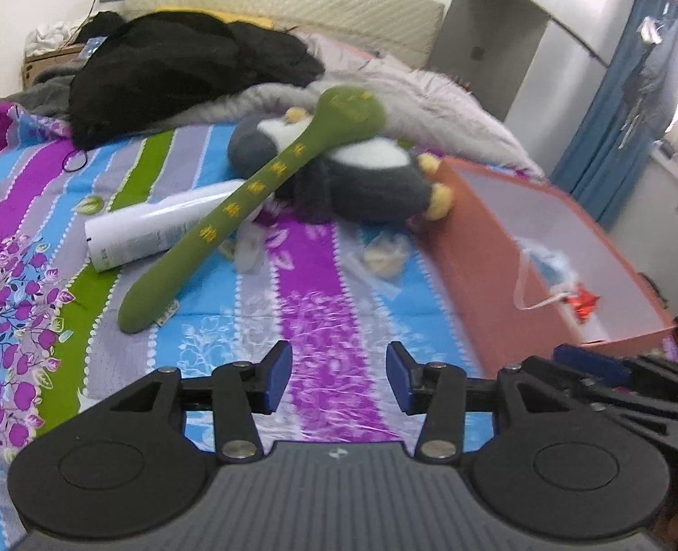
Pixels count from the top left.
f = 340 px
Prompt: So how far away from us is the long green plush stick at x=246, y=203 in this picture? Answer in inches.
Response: Around 13.2 in.

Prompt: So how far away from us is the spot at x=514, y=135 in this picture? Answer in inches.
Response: Around 70.8 in.

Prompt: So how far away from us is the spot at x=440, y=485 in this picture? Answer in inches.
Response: Around 1.9 in.

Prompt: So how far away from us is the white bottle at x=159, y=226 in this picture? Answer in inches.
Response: Around 12.4 in.

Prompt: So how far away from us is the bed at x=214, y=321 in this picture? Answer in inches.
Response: Around 11.7 in.

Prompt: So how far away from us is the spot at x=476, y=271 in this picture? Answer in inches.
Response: Around 14.6 in.

